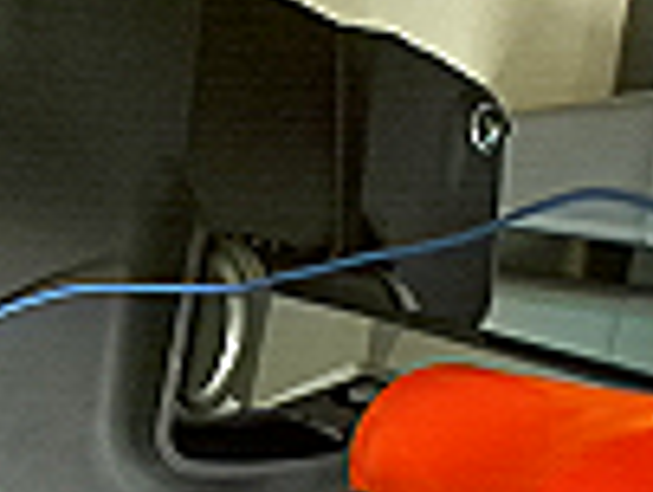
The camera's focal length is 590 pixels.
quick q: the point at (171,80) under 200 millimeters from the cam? no
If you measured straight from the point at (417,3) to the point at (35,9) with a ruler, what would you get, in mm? approx 758 millimeters
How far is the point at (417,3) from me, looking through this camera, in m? Its depth is about 1.015 meters.
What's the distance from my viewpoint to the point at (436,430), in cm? Approximately 15.8 centimeters.
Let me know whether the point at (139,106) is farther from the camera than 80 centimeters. no
